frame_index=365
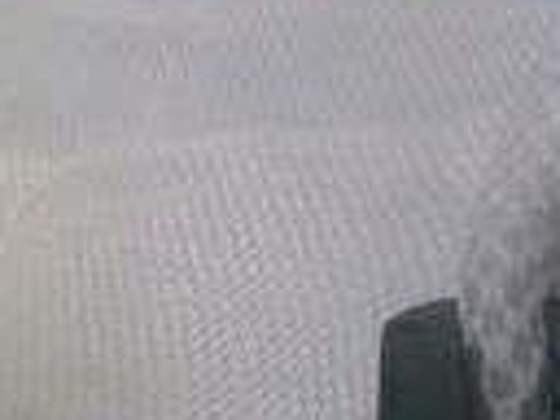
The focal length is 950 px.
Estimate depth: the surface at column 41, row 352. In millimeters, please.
235 mm.
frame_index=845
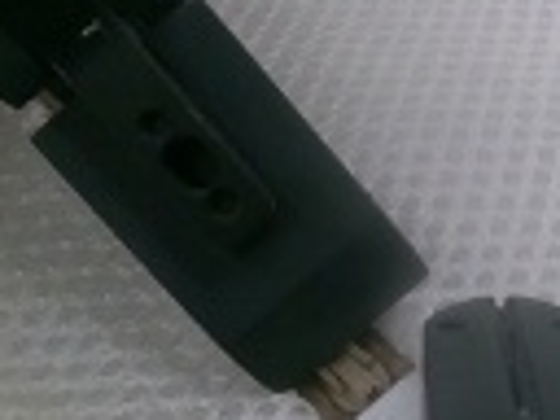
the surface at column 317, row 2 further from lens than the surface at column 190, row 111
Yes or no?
Yes.
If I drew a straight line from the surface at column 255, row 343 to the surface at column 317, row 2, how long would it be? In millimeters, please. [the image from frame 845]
83 mm.
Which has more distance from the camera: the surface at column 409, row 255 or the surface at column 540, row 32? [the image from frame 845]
The surface at column 540, row 32.
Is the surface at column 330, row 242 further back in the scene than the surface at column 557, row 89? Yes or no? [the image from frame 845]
No.
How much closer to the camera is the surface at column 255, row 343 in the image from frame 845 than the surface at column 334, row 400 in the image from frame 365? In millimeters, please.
93 mm.
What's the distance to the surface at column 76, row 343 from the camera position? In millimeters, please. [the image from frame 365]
233 mm.
